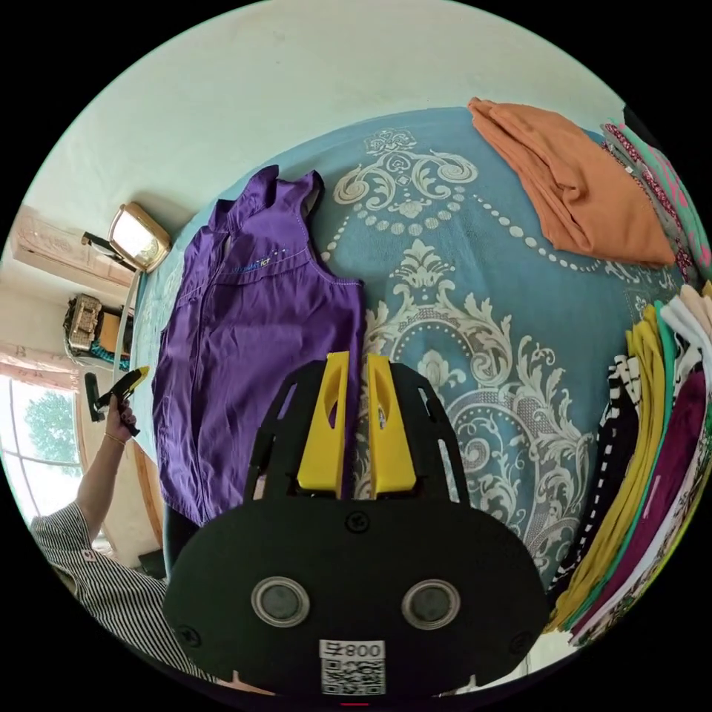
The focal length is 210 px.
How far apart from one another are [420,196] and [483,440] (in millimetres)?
307

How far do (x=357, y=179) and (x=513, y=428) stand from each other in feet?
1.336

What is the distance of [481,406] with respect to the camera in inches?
6.73

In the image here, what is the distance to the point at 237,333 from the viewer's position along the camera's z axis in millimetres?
288

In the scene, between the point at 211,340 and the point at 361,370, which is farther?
the point at 211,340

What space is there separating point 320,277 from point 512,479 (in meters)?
0.314

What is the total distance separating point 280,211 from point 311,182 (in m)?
0.075

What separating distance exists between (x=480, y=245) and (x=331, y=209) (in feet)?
0.745

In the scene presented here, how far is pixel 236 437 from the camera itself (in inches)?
10.57

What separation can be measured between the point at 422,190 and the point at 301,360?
28.5 centimetres

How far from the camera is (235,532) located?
38 mm

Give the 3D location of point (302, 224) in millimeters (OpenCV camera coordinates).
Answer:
(-85, -205, 265)

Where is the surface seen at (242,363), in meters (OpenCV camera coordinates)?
(-0.170, 0.002, 0.276)

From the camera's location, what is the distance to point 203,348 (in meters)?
0.316

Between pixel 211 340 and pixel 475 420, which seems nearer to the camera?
pixel 475 420

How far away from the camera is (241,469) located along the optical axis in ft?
0.853

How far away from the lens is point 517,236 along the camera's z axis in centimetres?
17.4

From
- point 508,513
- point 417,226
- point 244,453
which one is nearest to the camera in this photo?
point 508,513

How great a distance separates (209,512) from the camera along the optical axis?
27.5 cm

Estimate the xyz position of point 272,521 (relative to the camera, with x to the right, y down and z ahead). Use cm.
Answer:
(-2.3, 4.2, 4.2)

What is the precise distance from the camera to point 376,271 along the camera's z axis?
0.757ft

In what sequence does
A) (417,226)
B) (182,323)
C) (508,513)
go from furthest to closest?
1. (182,323)
2. (417,226)
3. (508,513)

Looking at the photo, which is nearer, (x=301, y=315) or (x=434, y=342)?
(x=434, y=342)
